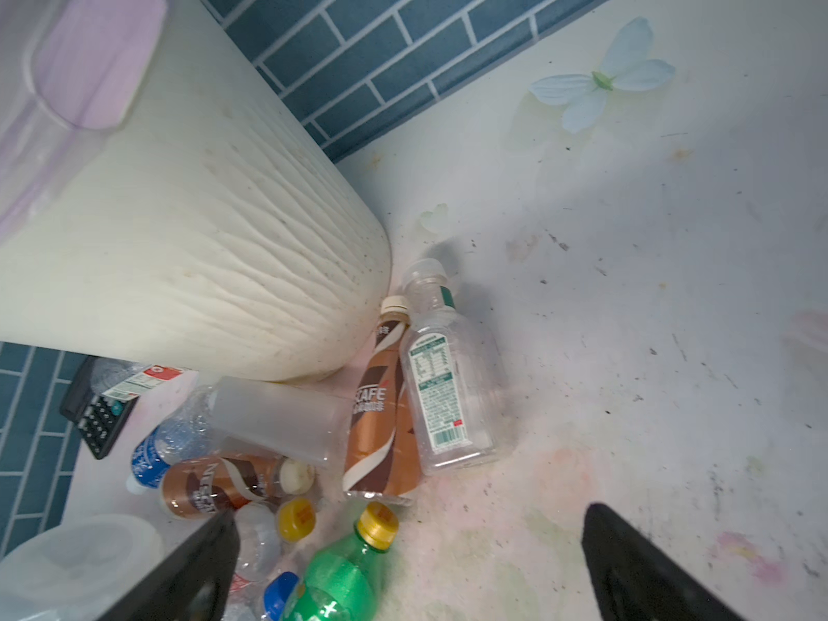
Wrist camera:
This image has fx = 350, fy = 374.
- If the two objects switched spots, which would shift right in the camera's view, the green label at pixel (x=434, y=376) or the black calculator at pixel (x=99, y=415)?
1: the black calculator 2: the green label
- 1: the black calculator
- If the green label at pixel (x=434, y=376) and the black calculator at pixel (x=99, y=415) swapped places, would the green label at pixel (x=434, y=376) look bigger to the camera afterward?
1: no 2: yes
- 1: no
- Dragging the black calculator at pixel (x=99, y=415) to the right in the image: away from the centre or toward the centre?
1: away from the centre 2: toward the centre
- 2: toward the centre
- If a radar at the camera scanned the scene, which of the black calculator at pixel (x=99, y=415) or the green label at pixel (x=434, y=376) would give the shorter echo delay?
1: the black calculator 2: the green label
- 2: the green label
